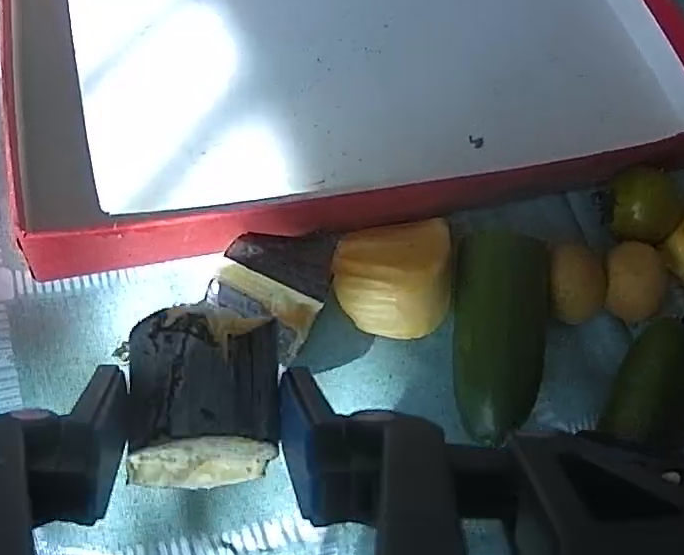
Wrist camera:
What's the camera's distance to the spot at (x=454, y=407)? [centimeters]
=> 26.0 centimeters
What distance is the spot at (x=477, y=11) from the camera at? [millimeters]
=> 350 millimeters
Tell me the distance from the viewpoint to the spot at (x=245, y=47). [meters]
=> 0.314 meters
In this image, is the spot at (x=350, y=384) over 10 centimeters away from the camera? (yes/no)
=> Yes
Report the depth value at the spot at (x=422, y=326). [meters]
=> 0.256 meters
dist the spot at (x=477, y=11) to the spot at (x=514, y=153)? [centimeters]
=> 8.5 centimeters
